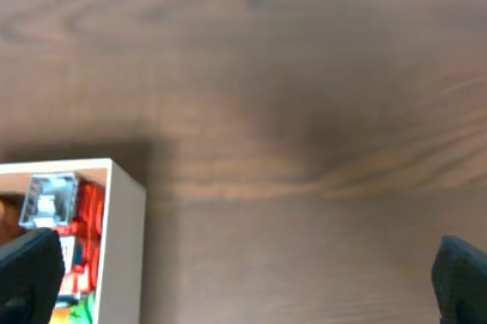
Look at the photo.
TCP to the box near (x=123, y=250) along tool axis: 17.2 centimetres
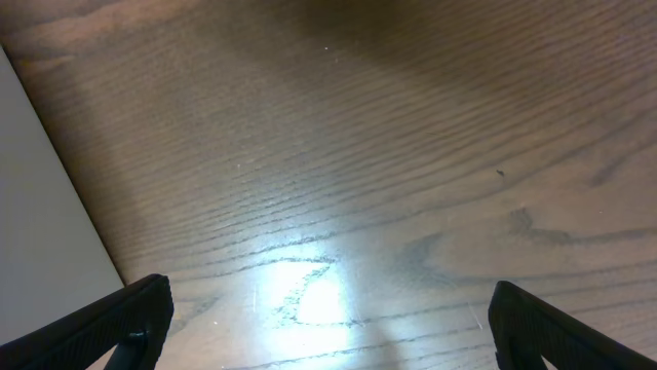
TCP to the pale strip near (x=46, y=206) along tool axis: 10.4 centimetres
